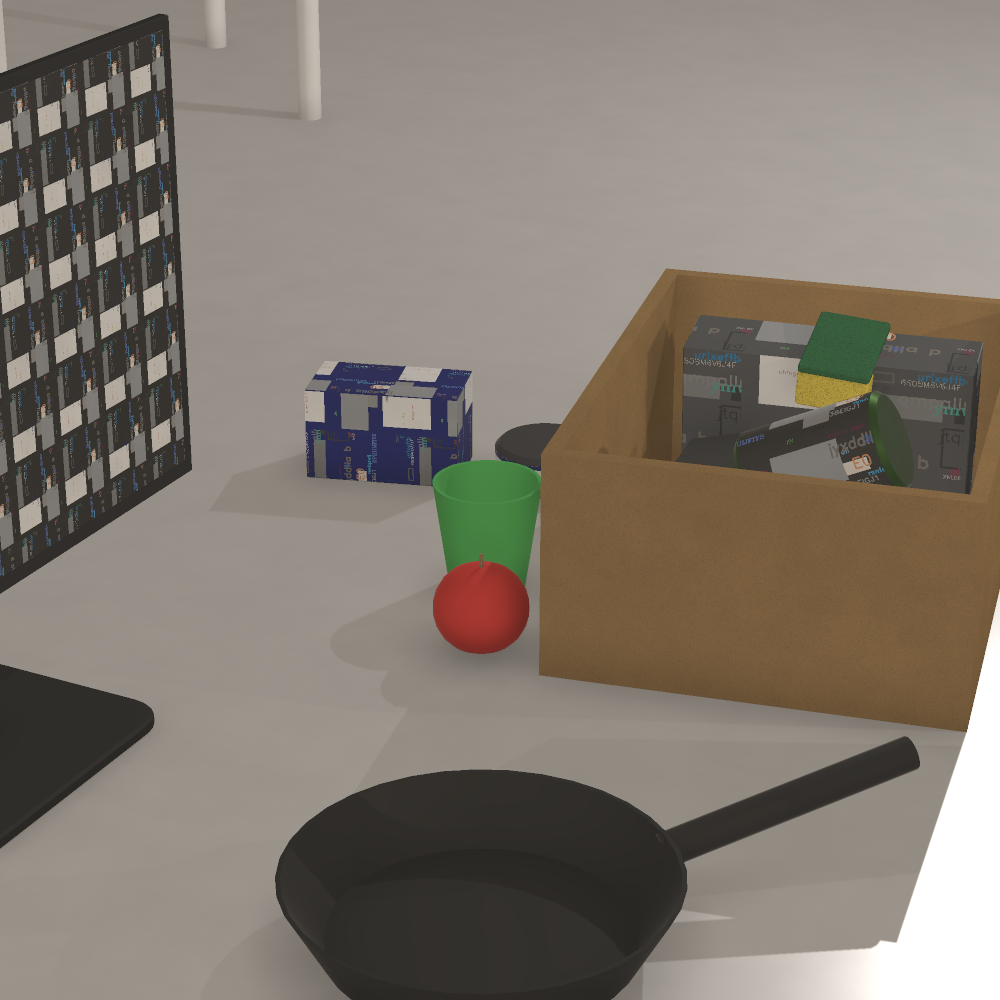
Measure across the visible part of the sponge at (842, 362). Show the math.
True size ~ 5.5 cm
Edges: (804, 351), (872, 372)
Size in pixels = sqrt((872 - 804)**2 + (372 - 351)**2) = 71 px
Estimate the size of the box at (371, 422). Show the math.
True size ~ 13.9 cm
Edges: (305, 418), (472, 429)
Size in pixels = sqrt((472 - 305)**2 + (429 - 418)**2) = 167 px
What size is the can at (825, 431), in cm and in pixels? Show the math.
True size ~ 10.3 cm
Edges: (764, 425), (909, 441)
Size in pixels = sqrt((909 - 764)**2 + (441 - 425)**2) = 146 px
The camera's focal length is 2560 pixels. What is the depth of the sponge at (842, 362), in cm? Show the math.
Distance = focal length * true size / size in pixels = 2560 * 5.5 / 71 = 198.3 cm
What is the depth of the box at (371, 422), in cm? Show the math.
Distance = focal length * true size / size in pixels = 2560 * 13.9 / 167 = 213.1 cm
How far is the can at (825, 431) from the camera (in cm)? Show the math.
Distance = focal length * true size / size in pixels = 2560 * 10.3 / 146 = 180.6 cm
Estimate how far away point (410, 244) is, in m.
2.68
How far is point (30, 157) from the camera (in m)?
1.62
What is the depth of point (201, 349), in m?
2.40
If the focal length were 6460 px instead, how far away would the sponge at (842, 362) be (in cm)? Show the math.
Distance = focal length * true size / size in pixels = 6460 * 5.5 / 71 = 500.4 cm
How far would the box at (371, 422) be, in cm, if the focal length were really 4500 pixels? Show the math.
Distance = focal length * true size / size in pixels = 4500 * 13.9 / 167 = 374.6 cm
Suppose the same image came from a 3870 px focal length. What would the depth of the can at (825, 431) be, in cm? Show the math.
Distance = focal length * true size / size in pixels = 3870 * 10.3 / 146 = 273.0 cm
